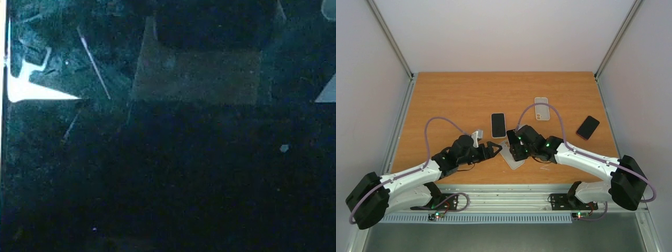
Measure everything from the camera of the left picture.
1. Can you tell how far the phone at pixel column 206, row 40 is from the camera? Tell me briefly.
8 cm from the camera.
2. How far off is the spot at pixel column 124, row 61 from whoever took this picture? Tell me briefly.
Somewhere near 8 cm.
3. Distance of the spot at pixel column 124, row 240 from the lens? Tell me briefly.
9 cm or so.
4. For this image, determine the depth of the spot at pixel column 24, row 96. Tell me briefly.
Around 8 cm.
